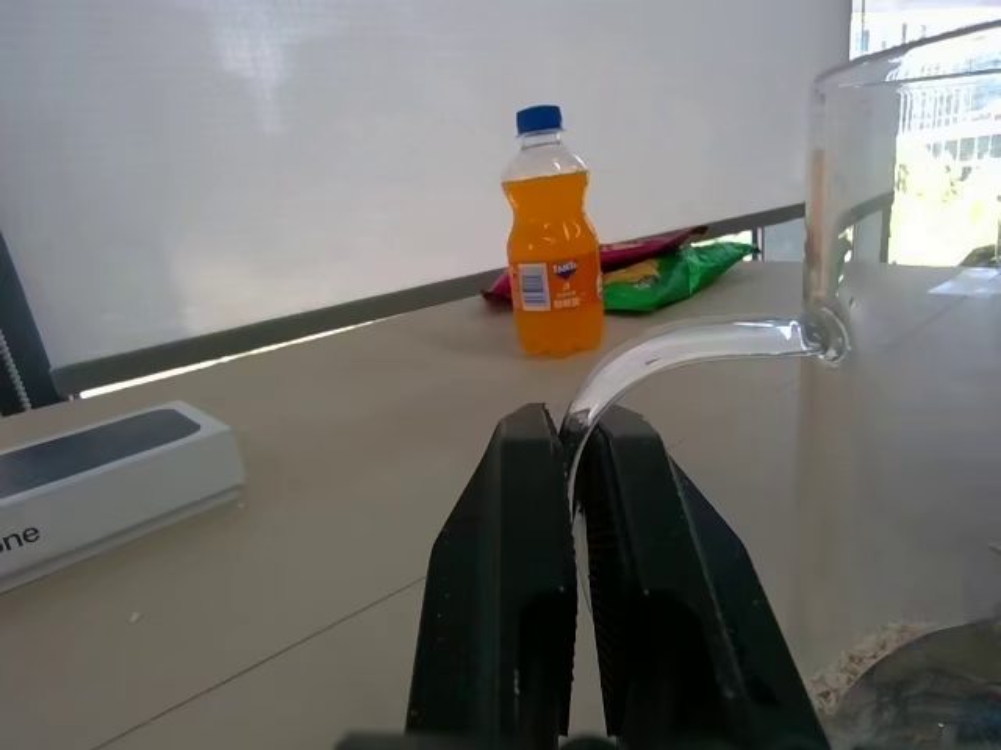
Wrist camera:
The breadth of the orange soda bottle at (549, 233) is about 5.7 cm.
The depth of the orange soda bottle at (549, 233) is 40.7 cm.
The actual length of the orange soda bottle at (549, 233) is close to 16.6 cm.
